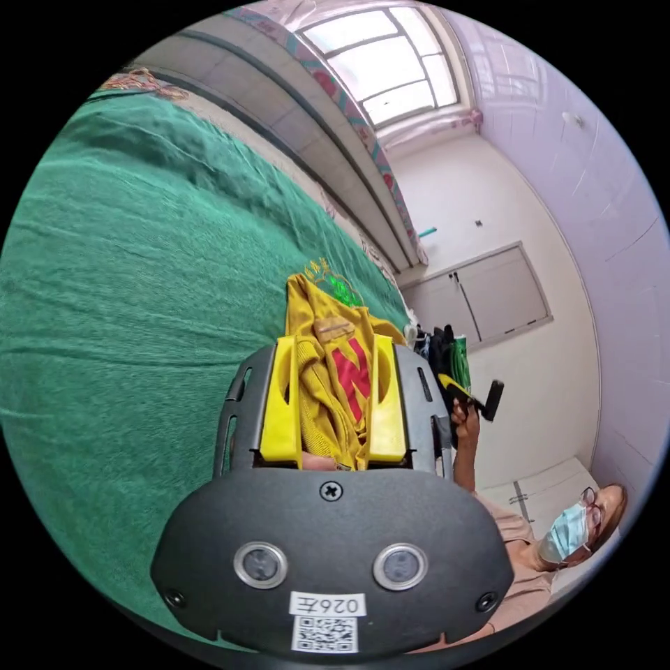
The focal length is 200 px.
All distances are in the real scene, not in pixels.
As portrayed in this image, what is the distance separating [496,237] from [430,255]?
1224 mm

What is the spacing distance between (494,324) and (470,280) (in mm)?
777

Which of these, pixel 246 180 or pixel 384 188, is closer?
pixel 246 180

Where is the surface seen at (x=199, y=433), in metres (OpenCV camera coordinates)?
(-0.126, 0.085, 0.140)

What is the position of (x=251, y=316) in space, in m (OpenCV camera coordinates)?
(-0.110, -0.031, 0.235)

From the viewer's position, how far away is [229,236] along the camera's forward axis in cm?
23.9

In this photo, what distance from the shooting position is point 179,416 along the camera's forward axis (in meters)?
0.130

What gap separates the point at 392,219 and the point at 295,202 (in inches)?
70.80

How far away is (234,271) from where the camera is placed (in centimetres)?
23.1

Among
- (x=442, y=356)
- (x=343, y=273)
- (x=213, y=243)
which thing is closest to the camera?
(x=213, y=243)

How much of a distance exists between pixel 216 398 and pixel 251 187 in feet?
1.309

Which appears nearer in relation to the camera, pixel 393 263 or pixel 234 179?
pixel 234 179

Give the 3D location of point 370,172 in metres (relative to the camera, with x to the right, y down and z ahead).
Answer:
(0.256, -1.303, 1.173)

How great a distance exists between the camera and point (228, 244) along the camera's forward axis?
0.234 meters

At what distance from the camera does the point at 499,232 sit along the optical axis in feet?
7.481

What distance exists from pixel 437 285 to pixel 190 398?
333.9cm

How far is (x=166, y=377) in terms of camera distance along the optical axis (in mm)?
131

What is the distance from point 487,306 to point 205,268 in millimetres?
3374

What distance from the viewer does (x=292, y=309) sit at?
0.307 m

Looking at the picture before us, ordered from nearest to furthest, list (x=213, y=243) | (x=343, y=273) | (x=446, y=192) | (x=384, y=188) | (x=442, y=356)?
(x=213, y=243) < (x=343, y=273) < (x=442, y=356) < (x=384, y=188) < (x=446, y=192)

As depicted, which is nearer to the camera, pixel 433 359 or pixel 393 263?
pixel 433 359

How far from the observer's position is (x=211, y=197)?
0.767ft

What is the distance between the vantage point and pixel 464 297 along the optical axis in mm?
2641
